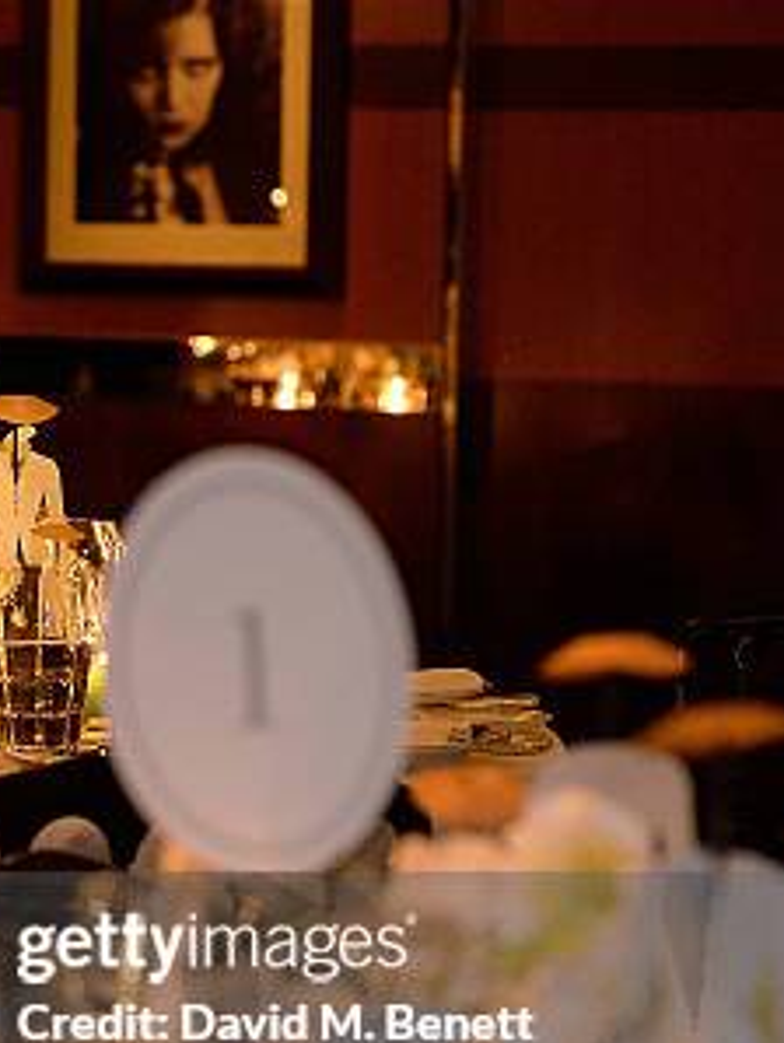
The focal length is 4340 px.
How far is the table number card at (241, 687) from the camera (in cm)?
223.4
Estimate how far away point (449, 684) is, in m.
5.992
